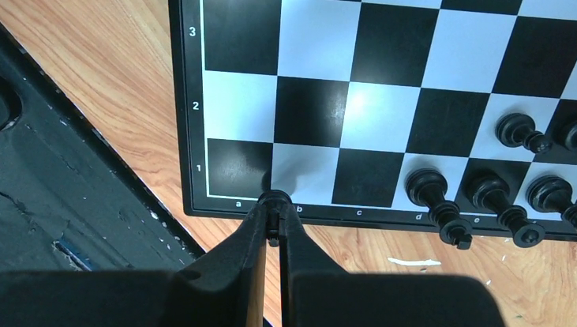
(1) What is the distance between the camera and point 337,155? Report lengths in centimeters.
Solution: Somewhere near 16.3 cm.
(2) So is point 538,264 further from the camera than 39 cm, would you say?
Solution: no
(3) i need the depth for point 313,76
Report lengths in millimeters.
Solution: 147 mm, roughly.
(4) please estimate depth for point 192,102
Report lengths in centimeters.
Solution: Point 192,102 sits about 15.3 cm away.
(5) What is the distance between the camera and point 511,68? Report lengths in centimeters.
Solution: About 14.4 cm.
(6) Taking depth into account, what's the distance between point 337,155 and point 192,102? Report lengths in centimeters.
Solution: About 7.1 cm apart.
